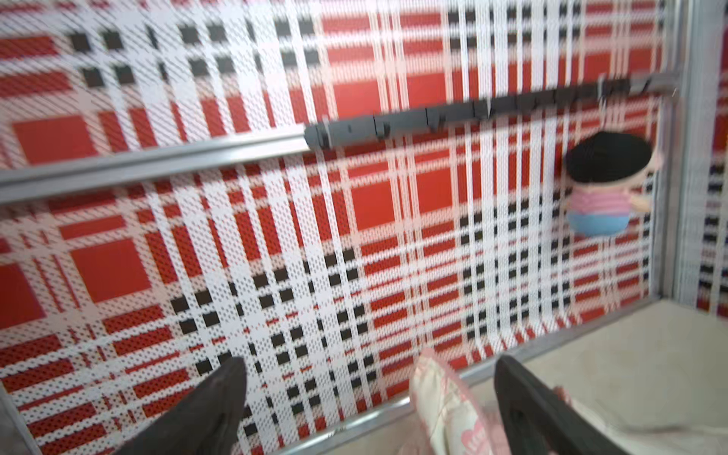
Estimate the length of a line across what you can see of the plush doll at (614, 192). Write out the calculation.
Real span ≈ 16.0 cm
Edge pixels: (613, 132), (616, 233)
Apparent span = √((616 - 613)² + (233 - 132)²) = 101 px
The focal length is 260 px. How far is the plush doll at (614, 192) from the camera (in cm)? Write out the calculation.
Distance = focal length × real span / apparent span = 260 × 16.0 / 101 = 41.2 cm
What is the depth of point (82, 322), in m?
0.33
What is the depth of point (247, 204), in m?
0.36
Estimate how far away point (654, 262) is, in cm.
61.6
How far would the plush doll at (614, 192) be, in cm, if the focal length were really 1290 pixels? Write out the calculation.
Distance = focal length × real span / apparent span = 1290 × 16.0 / 101 = 204.4 cm
